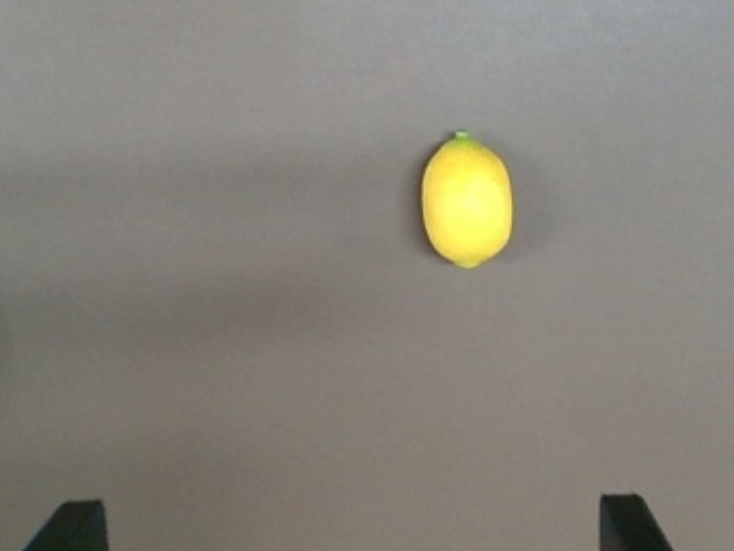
Q1. Determine the length of the lemon. [millimetres] Format: JSON
A1. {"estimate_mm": 89}

Q2. The lemon — how wide is it in reality in millimetres? Format: JSON
A2. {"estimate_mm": 59}

